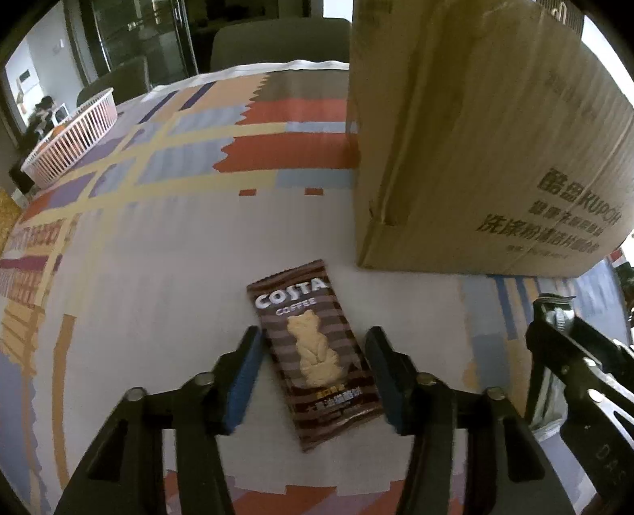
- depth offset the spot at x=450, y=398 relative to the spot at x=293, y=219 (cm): -10.5
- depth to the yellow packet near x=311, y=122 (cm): No yellow packet in this image.
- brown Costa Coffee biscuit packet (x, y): x=317, y=350
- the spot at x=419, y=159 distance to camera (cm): 7.2
